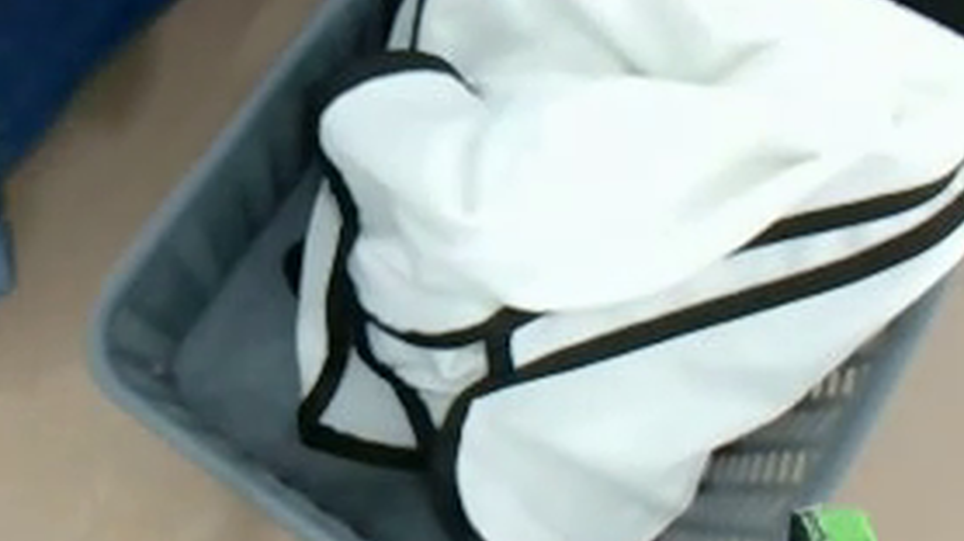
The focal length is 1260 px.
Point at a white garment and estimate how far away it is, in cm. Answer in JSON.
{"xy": [646, 168], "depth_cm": 37.9}
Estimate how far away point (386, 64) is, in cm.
38.7
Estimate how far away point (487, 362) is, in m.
0.427
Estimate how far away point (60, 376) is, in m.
0.478
